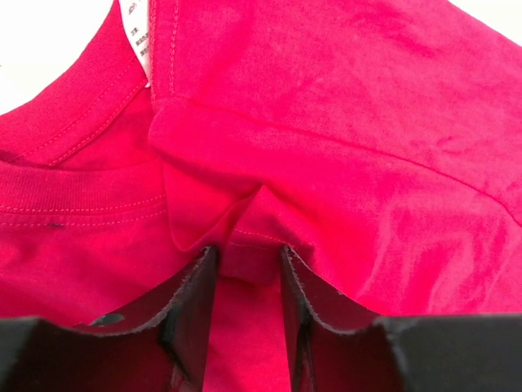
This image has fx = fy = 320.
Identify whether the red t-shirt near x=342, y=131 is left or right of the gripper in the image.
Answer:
right
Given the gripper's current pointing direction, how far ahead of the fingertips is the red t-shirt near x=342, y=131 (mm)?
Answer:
about 52 mm
